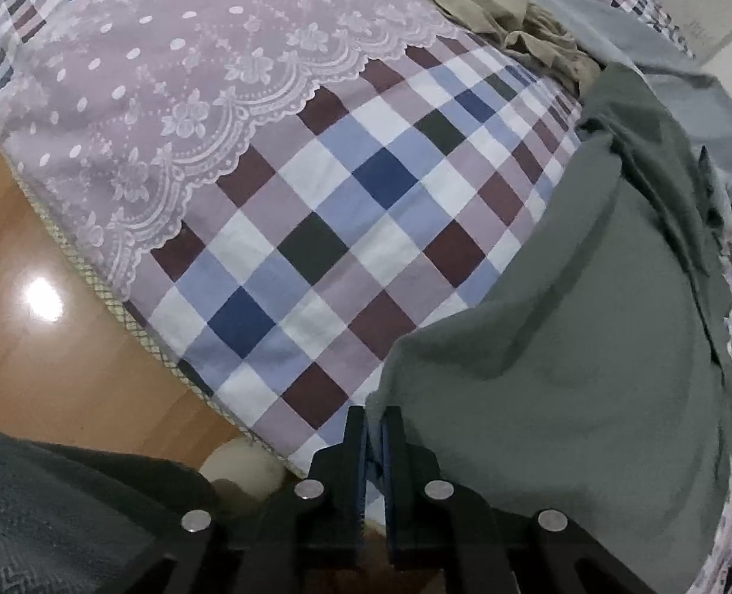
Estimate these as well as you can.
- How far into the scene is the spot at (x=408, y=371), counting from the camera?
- Roughly 14.8 centimeters.
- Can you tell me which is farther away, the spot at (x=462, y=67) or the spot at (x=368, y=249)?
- The spot at (x=462, y=67).
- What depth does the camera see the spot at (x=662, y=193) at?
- Roughly 27.6 centimeters.
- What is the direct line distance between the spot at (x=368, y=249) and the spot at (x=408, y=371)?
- Roughly 5.6 centimeters.
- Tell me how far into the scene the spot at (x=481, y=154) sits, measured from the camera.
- Roughly 18.4 centimeters.
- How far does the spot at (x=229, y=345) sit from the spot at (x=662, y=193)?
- Roughly 41.2 centimeters.
